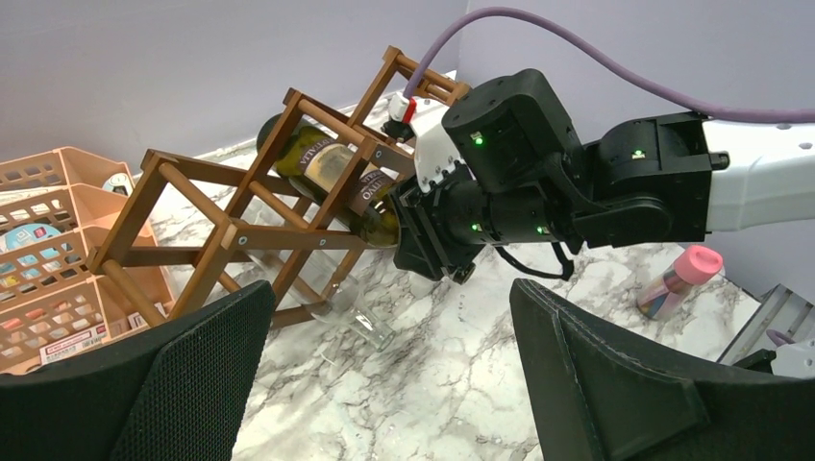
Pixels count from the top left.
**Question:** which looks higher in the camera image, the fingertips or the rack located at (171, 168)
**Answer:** the rack located at (171, 168)

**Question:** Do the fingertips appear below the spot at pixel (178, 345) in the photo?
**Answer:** no

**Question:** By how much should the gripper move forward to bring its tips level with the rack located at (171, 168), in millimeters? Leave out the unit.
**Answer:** 194

